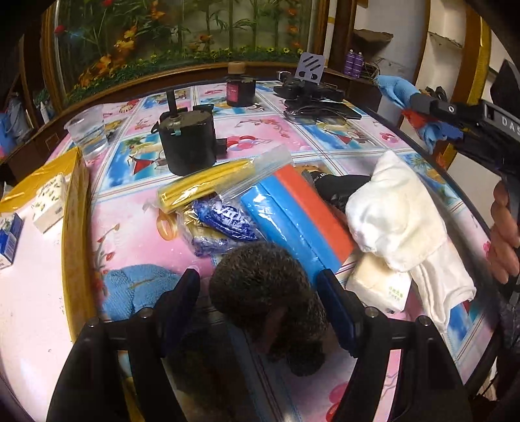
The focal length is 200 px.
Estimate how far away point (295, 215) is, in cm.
13.1
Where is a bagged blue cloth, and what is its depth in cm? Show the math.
Location: (221, 221)
Edge pixels: (219, 231), (233, 207)
Span in pixels = sqrt((233 - 219)^2 + (231 - 207)^2) = 28 px
Physical span: about 2.0 cm
Depth = focal length * physical span / span in pixels = 200 * 2.0 / 28 = 14.3 cm
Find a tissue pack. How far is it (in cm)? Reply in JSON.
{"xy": [377, 286], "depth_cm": 11.9}
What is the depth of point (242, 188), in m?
0.152
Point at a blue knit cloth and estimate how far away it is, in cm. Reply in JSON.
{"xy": [130, 289], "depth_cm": 10.3}
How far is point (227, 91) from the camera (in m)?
0.339
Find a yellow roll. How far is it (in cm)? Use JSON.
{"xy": [205, 185], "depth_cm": 15.4}
